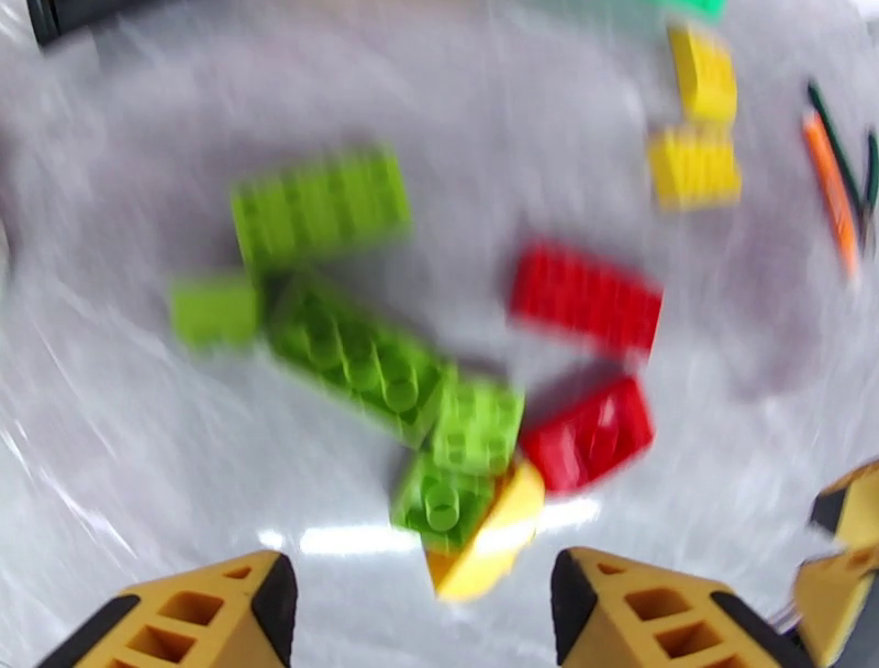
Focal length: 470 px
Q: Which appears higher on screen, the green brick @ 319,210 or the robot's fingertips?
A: In the photo, the green brick @ 319,210 appears higher than the robot's fingertips.
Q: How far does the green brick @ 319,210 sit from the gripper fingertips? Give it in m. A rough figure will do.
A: The straight-line distance between the gripper tips and the green brick @ 319,210 is 0.12 m.
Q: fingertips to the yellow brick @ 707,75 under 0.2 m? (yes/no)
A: No
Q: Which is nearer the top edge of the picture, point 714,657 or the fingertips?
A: The fingertips are nearer the top of the picture than point 714,657.
